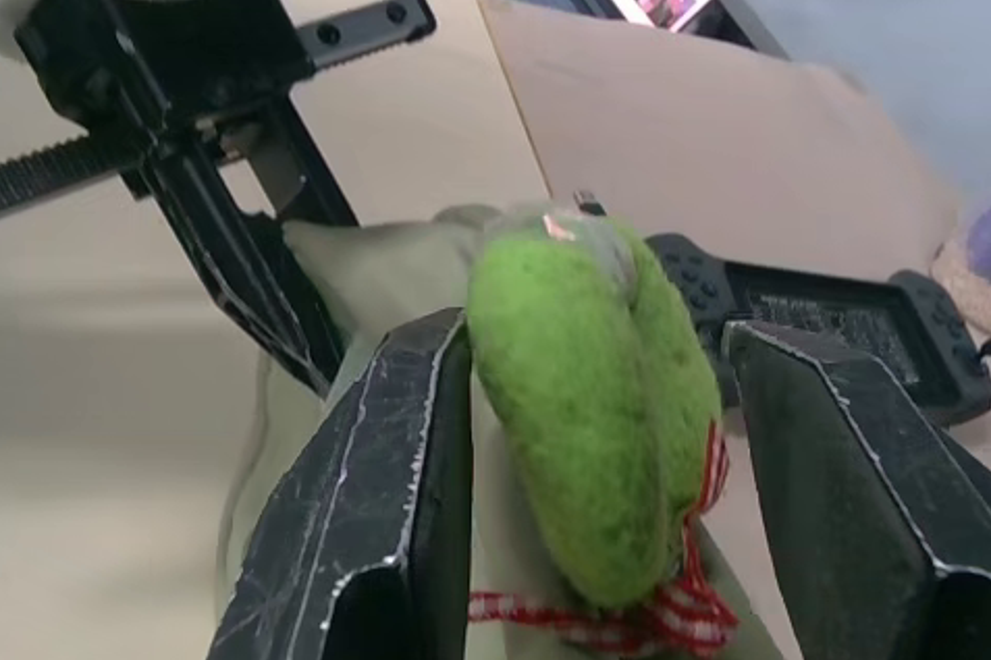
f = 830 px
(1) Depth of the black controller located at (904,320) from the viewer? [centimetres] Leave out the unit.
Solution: 45.8
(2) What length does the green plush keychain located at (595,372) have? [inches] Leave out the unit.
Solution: 2.0
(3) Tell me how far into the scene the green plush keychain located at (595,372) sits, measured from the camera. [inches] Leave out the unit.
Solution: 3.3
